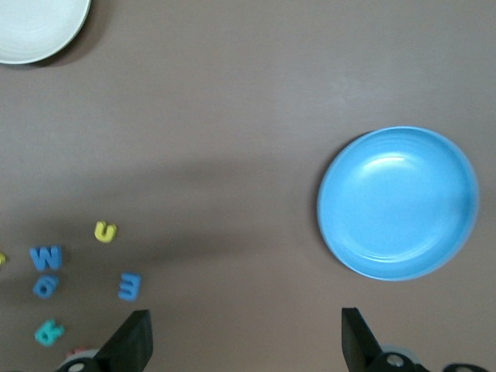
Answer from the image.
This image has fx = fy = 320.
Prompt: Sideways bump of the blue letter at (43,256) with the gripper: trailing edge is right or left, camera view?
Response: Right

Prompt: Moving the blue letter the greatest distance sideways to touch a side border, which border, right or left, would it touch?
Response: Right

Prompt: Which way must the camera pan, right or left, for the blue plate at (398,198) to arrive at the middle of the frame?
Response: Right

